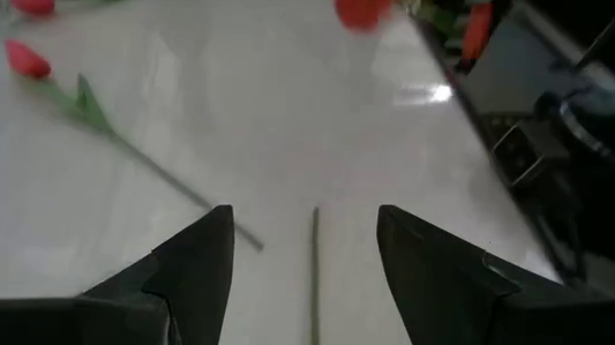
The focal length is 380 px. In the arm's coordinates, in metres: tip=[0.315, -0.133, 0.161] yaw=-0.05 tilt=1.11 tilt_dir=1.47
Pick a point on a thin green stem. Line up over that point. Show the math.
Thin green stem: pixel (315, 277)
Spot straight below the gripper: below the picture
Gap right in the picture: about 0.039 m
Gap up in the picture: about 0.063 m
Picture right, in the arm's axes = (cos(yaw), sin(yaw)) = (cos(-0.05), sin(-0.05)) = (0.999, -0.050)
Picture up, in the arm's axes = (-sin(yaw), cos(yaw)) = (0.050, 0.999)
Move = gap right * picture right + gap up * picture up = 0.039 * (0.999, -0.050) + 0.063 * (0.050, 0.999) = (0.042, 0.061) m
New position = tip + move = (0.315, -0.133) + (0.042, 0.061) = (0.357, -0.072) m
Distance to move = sqrt(0.042^2 + 0.061^2) = 0.074 m
Lined up before the move (within 0.02 m)? 0.074 >= 0.02, so no
